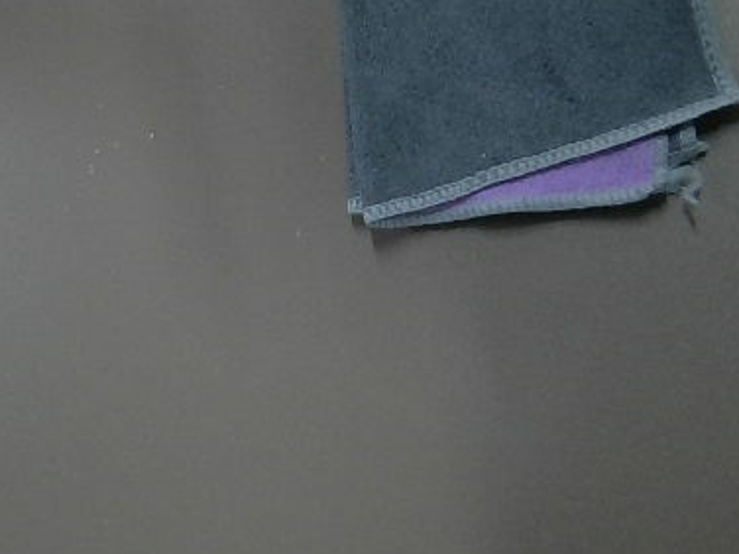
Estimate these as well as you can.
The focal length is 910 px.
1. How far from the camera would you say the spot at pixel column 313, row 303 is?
Roughly 36 cm.
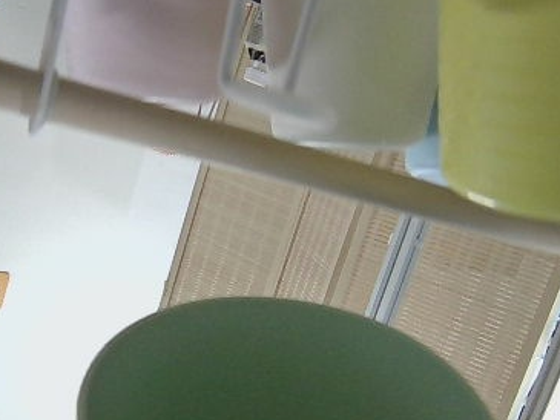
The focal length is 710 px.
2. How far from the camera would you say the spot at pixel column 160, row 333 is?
Roughly 15 cm.
